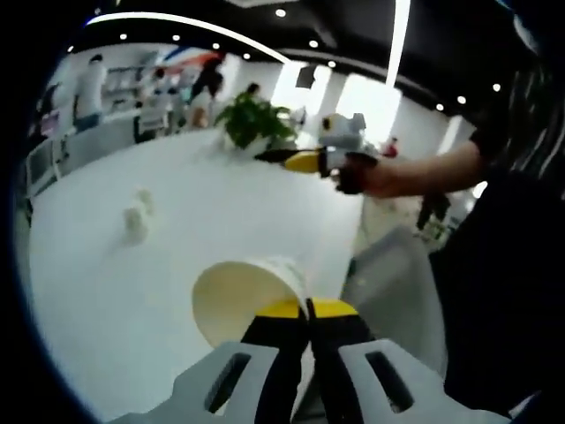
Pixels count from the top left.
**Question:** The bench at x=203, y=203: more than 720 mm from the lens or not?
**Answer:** no

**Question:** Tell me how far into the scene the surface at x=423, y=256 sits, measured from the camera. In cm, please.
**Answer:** 30.1 cm

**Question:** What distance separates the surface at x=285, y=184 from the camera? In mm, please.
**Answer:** 707 mm

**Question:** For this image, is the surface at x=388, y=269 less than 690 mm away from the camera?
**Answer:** yes

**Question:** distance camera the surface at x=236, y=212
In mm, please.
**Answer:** 483 mm

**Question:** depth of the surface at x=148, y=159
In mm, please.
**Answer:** 589 mm

